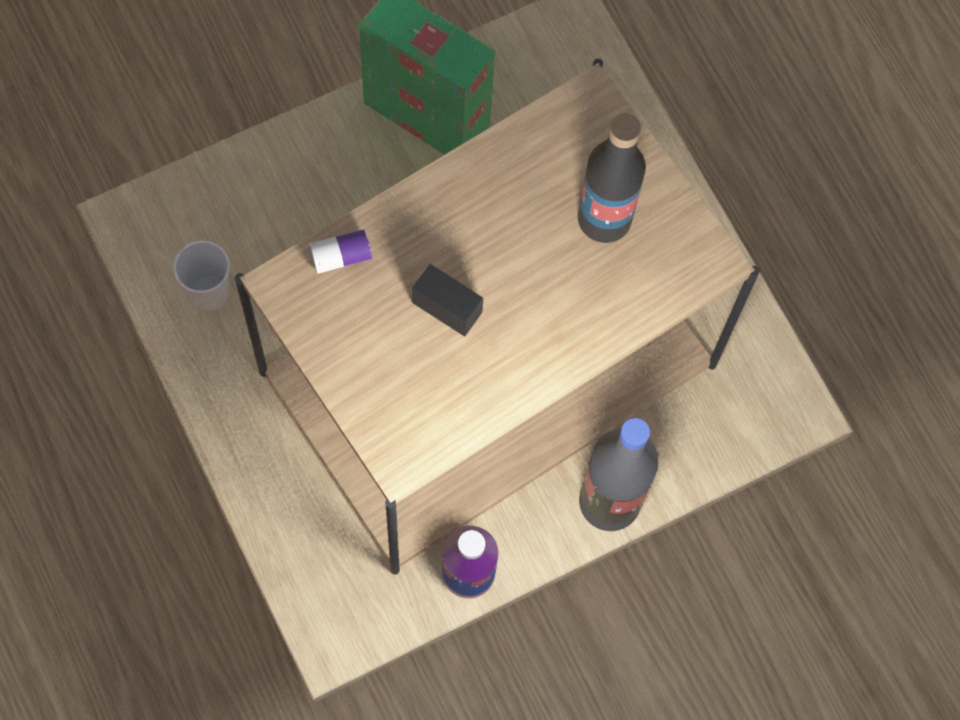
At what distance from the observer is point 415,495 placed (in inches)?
92.54

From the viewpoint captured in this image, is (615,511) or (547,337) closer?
(547,337)

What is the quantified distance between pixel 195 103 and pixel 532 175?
3.979ft

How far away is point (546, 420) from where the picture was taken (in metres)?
2.38

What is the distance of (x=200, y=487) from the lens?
3.01 m

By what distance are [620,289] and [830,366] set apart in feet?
3.54

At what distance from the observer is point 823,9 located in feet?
10.83

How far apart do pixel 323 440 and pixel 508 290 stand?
38.7 cm

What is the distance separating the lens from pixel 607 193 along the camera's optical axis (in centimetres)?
199.6

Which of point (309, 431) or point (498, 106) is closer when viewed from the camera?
point (309, 431)

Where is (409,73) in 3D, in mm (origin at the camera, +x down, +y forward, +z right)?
(-346, 2357, -85)

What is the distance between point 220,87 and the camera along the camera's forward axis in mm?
3225

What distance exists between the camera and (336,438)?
2.37 meters

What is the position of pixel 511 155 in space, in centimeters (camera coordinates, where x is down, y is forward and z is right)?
(-22.5, 215.1, 3.5)

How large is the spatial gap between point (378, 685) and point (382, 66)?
100.1cm

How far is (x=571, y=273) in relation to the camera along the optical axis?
2.11 metres

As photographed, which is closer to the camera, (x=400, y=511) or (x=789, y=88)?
(x=400, y=511)
